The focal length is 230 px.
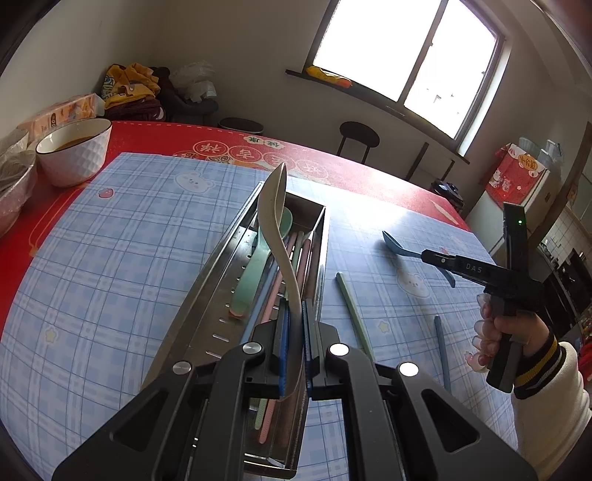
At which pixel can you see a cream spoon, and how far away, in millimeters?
[275, 221], 128 millimeters

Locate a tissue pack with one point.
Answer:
[62,110]

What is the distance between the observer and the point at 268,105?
1057 mm

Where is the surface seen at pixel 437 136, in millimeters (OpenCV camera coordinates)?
(1060, -809, 1295)

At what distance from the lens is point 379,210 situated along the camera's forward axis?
0.431 meters

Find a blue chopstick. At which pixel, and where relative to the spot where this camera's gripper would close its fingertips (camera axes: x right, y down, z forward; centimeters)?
(442, 351), offset (18.4, 9.5, 8.6)

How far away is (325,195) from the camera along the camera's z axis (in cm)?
39.8

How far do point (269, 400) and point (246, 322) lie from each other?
7.0 centimetres

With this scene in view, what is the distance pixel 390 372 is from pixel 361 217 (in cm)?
33.6

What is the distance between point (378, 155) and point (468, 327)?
4.336 feet

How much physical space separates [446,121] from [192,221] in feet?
6.392

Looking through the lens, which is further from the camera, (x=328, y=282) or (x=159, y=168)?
(x=159, y=168)

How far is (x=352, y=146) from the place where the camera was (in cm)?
124.5

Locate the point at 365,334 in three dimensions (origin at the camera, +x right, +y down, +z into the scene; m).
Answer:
(0.070, 0.087, 0.206)

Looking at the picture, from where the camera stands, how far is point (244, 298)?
0.590 feet

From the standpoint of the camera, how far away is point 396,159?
136.5 centimetres

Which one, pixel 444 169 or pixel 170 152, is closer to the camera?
pixel 170 152

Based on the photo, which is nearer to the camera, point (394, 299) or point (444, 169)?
point (394, 299)

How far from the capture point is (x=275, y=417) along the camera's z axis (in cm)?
13.2

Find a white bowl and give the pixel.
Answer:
(74, 151)

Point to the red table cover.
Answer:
[333, 173]

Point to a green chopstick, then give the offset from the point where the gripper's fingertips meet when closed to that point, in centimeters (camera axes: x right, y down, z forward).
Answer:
[352,310], offset (6.0, 3.2, 9.5)
